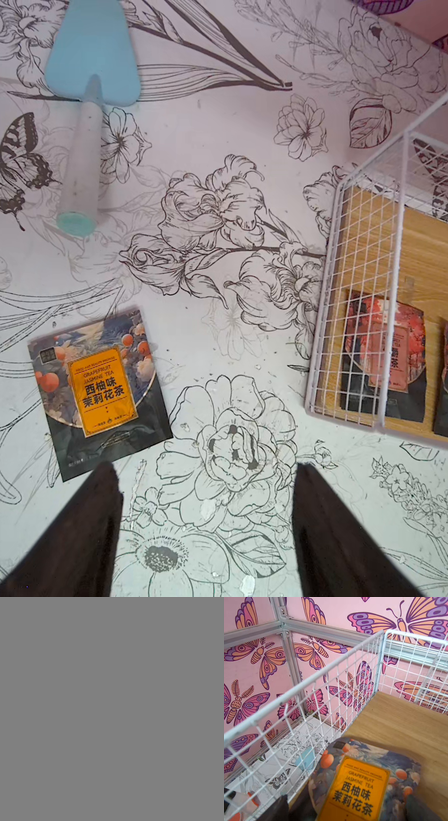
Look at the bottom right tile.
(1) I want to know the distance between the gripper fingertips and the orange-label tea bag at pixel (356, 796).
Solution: That's about 0.7 cm.
